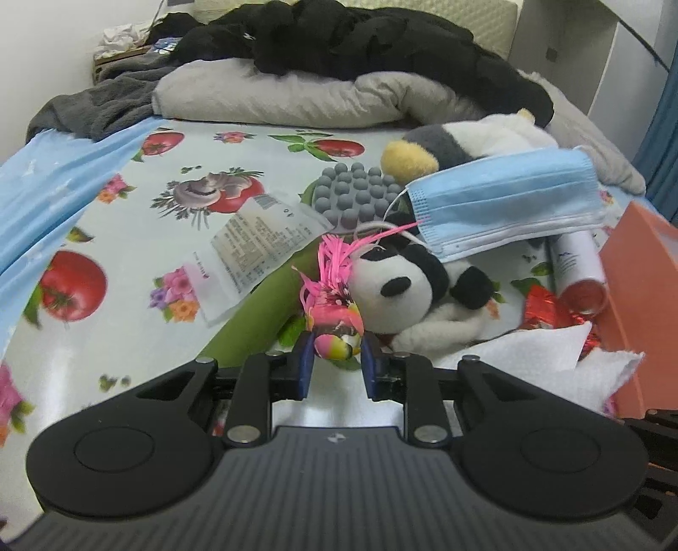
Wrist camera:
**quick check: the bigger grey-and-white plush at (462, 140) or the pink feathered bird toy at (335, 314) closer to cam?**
The pink feathered bird toy.

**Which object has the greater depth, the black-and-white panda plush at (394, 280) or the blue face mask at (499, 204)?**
The blue face mask.

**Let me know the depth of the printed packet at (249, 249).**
23.0 cm.

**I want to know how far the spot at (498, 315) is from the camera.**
25.3 cm.

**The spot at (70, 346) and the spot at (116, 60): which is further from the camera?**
The spot at (116, 60).

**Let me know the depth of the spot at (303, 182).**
33.9 cm.

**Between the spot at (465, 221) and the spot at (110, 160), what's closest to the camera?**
The spot at (465, 221).

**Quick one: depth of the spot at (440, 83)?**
44.1 cm.

